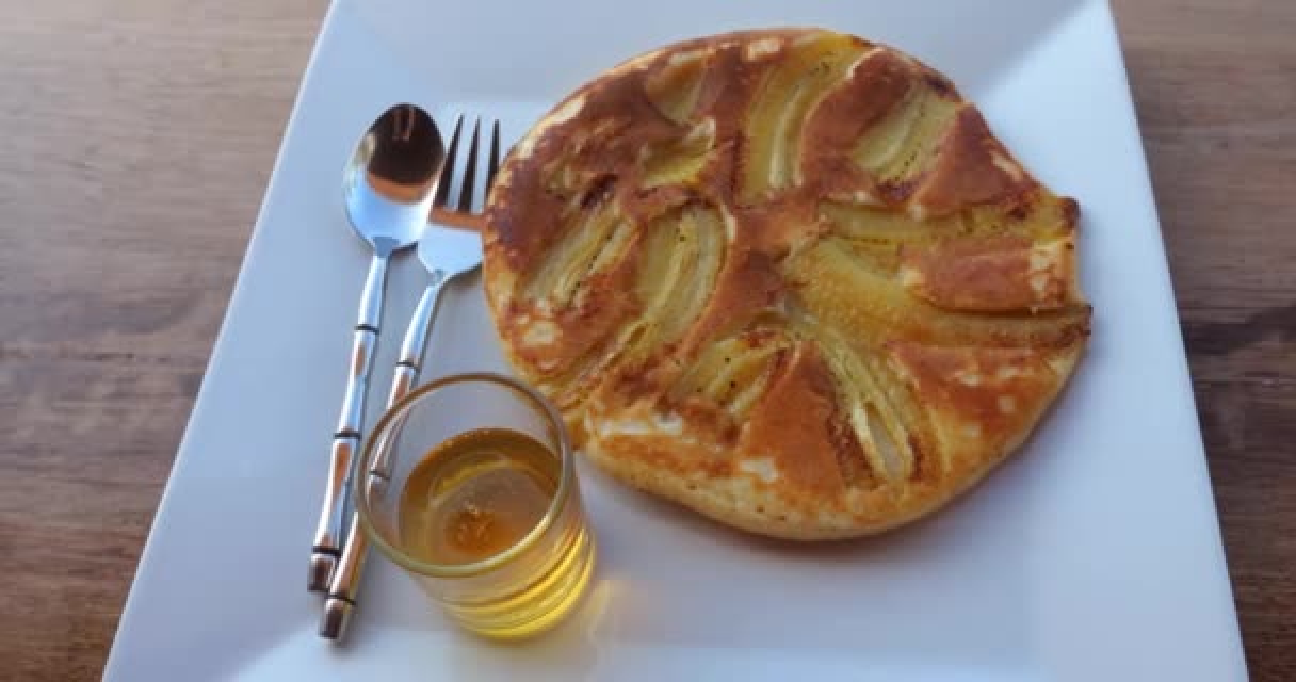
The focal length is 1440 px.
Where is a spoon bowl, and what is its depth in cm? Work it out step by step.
Location: (395, 177)
Opposite edges: (376, 252), (412, 105)
Span in pixels = sqrt((412 - 376)^2 + (252 - 105)^2) = 151 px
Real span ≈ 4.1 cm
Depth = focal length * real span / span in pixels = 1440 * 4.1 / 151 = 39.1 cm
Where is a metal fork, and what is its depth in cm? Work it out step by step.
Location: (440, 267)
Opposite edges: (329, 638), (478, 122)
Span in pixels = sqrt((478 - 329)^2 + (638 - 122)^2) = 537 px
Real span ≈ 13.7 cm
Depth = focal length * real span / span in pixels = 1440 * 13.7 / 537 = 36.7 cm
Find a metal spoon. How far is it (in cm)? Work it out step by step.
Location: (389, 229)
Opposite edges: (316, 591), (410, 105)
Span in pixels = sqrt((410 - 316)^2 + (591 - 105)^2) = 495 px
Real span ≈ 13.4 cm
Depth = focal length * real span / span in pixels = 1440 * 13.4 / 495 = 39.0 cm
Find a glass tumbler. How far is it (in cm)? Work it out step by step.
Location: (510, 567)
Opposite edges: (412, 391), (548, 627)
Span in pixels = sqrt((548 - 412)^2 + (627 - 391)^2) = 272 px
Real span ≈ 6.1 cm
Depth = focal length * real span / span in pixels = 1440 * 6.1 / 272 = 32.3 cm
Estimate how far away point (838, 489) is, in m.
0.331
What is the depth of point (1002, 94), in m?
0.398
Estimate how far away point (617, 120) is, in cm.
38.4
